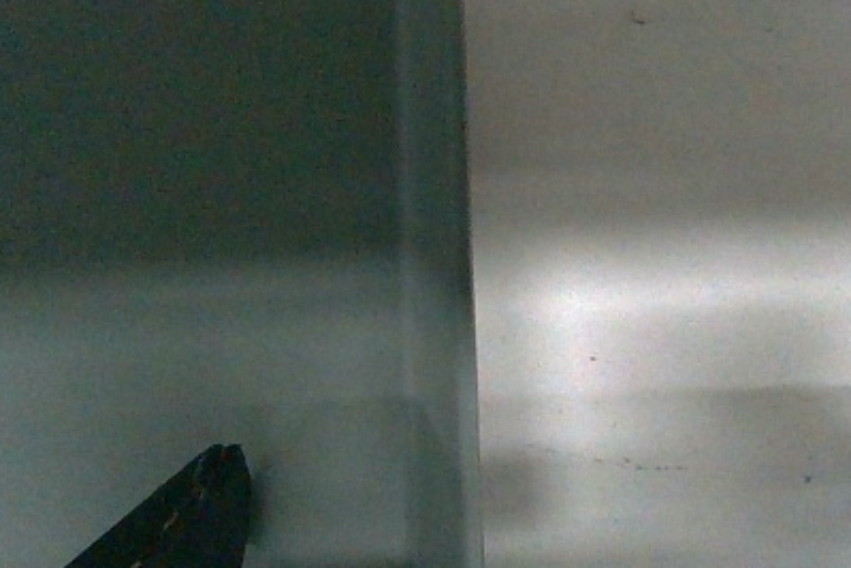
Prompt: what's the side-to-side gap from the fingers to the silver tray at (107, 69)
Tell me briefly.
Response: 6 cm to the left, approximately.

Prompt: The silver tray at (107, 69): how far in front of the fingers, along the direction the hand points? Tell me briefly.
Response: About 4 cm.

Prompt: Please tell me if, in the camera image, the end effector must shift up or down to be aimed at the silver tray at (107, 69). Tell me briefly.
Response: Up, in the image.

